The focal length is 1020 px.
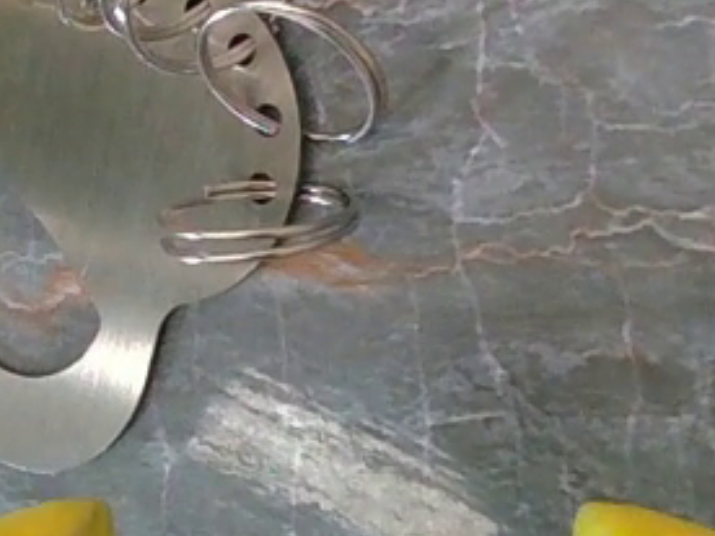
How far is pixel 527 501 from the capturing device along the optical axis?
4.56 inches

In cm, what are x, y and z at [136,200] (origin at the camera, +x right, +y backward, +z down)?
(-3.0, -13.6, -0.9)

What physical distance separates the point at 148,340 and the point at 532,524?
55 mm

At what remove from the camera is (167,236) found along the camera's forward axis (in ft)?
0.438

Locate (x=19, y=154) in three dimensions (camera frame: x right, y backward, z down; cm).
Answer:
(-4.9, -14.5, -1.7)

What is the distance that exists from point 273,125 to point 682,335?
53 millimetres

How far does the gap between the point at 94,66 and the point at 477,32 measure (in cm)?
5.5

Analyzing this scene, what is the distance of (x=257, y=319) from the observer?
13.0cm

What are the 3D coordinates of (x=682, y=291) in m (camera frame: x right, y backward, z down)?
(0.033, -0.105, 0.002)

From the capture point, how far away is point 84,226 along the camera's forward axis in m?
0.141

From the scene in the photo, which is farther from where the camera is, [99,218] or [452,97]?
[99,218]

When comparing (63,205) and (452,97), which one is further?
(63,205)

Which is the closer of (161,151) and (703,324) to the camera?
(703,324)

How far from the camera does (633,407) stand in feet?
0.357

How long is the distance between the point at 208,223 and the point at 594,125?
0.051 metres

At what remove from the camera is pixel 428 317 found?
0.118 m

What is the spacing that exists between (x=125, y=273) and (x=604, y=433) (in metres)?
0.066

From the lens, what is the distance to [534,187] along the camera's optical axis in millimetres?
111

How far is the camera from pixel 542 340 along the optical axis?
11.2cm

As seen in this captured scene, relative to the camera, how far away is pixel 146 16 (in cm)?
13.0
